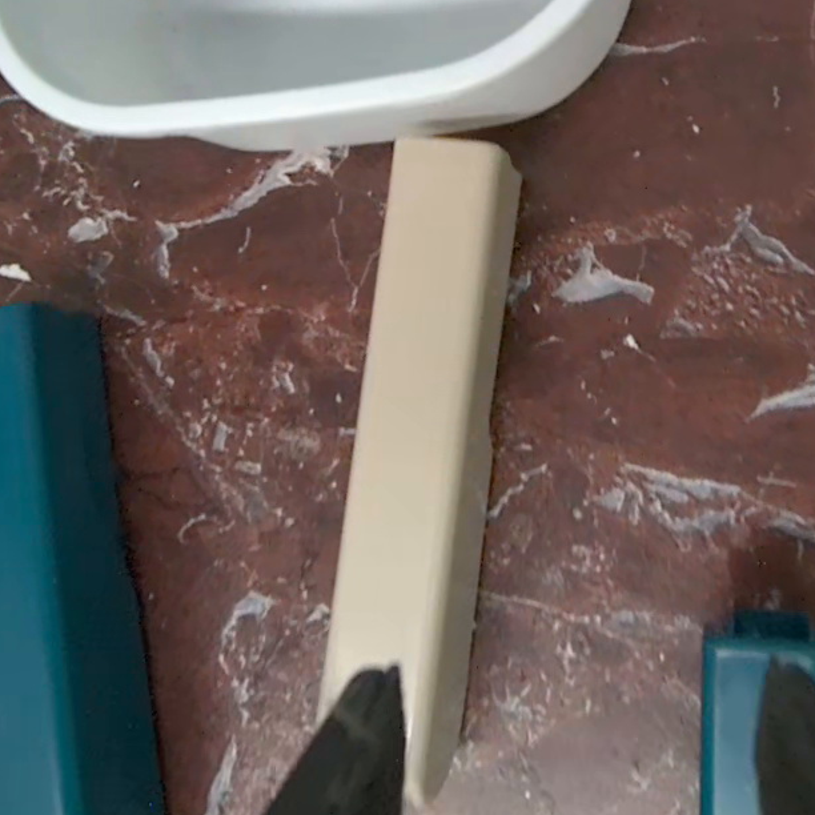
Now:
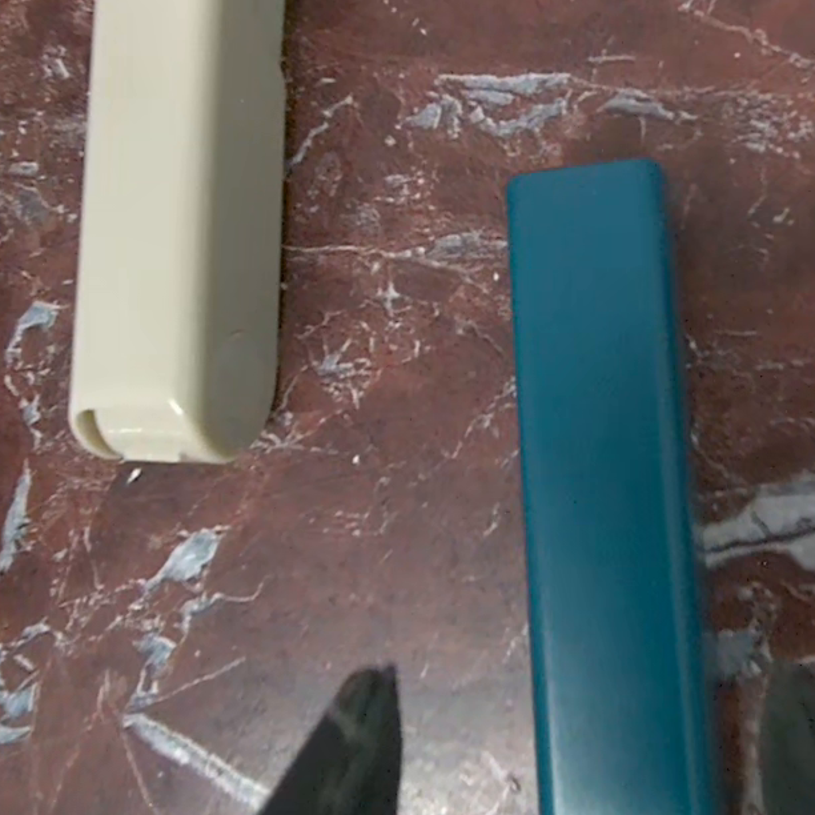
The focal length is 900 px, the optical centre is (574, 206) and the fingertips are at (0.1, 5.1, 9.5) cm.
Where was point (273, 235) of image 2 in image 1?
[472, 582]
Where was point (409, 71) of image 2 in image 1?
[598, 454]
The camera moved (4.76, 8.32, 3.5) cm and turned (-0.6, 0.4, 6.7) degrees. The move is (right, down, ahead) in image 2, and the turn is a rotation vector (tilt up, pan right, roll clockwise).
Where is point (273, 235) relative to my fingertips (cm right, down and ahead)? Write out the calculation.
In image 1: (472, 582)
Lens distortion: small
Without the rotation = (472, 582) rotated by (0.6, -0.4, -6.7) degrees = (510, 581)
Disparity in y = 581 - 235 = 346 px
Pixels from centre = 581 - 206 = 375 px
Depth = (focal length * move down - pixels from centre * move ahead) / disparity = (900 * 8.32 - 375 * 3.5) / 346 = (7488 - 1312.5) / 346 = 6175.5 / 346 = 17.8 cm
Right of the camera = (x - centre x) * depth / focal length = (273 - 574) * 17.8 / 900 = -6.0 cm
Down from the camera = (y - centre y) * depth / focal length = (235 - 206) * 17.8 / 900 = 0.6 cm
From the fingertips = (right, down, depth) - fingertips = (-6.0, 0.6, 17.8) - (0.1, 5.1, 9.5) = (-6.1, -4.5, 8.3) cm
Is that point where the fingertips would close? no
